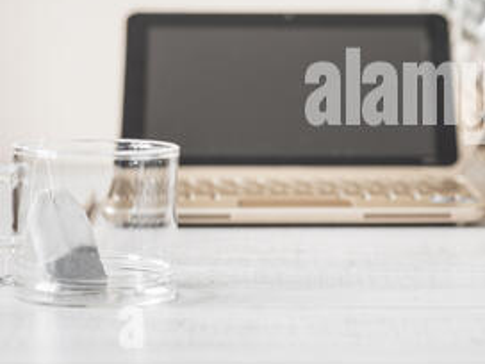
Depth-wise, the laptop keyboard at (321, 191) exceeds the tea bag in tumbler at (63, 238) by 25.6 centimetres.
The distance from the camera to pixel (332, 75) comes out to 129.0 centimetres.
The camera sees the laptop at (302, 116) at a depth of 127.6 centimetres.
The vector from the laptop keyboard at (321, 191) to the tea bag in tumbler at (63, 238) has a length of 29.1 centimetres.
